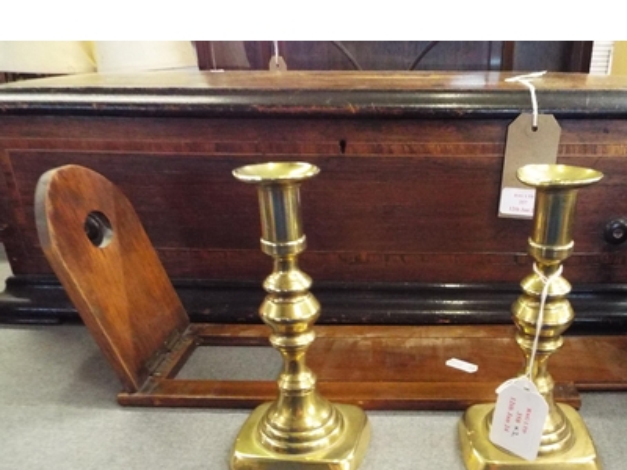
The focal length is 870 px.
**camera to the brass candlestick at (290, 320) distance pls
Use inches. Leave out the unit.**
17.2

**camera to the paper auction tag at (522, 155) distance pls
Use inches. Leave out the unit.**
21.7

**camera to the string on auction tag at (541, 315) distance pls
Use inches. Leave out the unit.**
17.1

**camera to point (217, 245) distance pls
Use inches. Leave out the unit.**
23.6

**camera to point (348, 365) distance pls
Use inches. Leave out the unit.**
21.6

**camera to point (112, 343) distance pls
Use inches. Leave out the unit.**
19.5

